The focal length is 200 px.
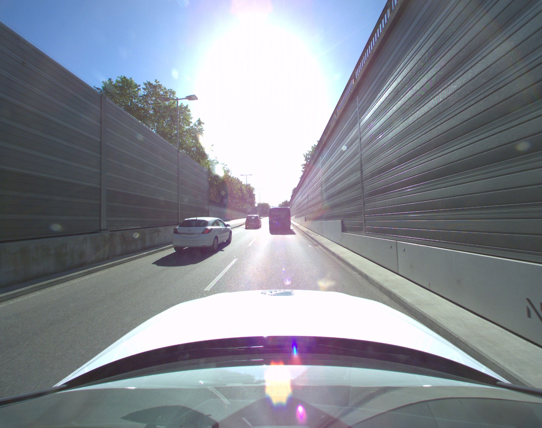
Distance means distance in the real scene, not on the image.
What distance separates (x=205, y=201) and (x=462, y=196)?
49.6ft

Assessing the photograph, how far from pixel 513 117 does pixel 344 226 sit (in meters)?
6.31

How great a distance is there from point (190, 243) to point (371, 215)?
6103mm

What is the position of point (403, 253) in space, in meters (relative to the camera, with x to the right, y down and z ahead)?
(2.72, 0.84, 4.26)

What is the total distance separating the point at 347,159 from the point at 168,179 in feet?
28.8

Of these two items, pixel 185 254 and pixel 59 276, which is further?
pixel 185 254

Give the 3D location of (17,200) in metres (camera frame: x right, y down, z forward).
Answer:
(-5.62, -0.26, 4.43)

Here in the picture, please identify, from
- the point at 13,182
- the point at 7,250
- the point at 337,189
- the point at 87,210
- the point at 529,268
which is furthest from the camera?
the point at 337,189

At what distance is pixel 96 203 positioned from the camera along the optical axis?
6.38 metres

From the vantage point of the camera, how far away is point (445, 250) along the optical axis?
320 cm

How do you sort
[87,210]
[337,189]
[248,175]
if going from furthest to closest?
[248,175] → [337,189] → [87,210]

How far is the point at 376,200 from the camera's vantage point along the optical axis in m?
5.48

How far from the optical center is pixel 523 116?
84.9 inches

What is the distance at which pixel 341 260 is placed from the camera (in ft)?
21.2

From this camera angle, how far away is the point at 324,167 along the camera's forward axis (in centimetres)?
1157

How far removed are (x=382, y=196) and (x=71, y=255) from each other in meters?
8.29

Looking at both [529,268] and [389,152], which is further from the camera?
[389,152]

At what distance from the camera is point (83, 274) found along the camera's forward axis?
5147 mm

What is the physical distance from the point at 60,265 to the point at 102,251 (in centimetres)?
125

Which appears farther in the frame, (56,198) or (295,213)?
(295,213)

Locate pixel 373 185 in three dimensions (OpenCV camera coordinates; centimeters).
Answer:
(273, -74, 563)

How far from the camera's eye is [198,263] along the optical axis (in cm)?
660

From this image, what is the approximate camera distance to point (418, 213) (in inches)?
151
